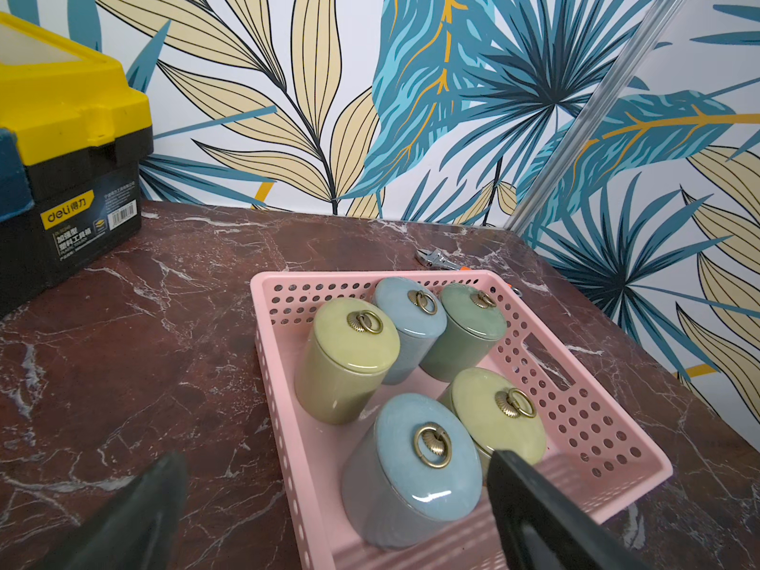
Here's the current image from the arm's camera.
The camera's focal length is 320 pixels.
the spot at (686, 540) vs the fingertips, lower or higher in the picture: lower
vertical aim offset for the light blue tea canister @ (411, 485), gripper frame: down: 0.106 m
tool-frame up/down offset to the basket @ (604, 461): down: 0.212 m
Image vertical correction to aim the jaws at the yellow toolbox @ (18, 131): up
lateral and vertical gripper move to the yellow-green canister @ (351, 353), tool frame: right: 0.012 m, down: 0.075 m
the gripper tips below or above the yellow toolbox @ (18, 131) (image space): below
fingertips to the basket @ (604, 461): 0.379 m
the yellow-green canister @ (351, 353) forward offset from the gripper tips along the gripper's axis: 0.144 m
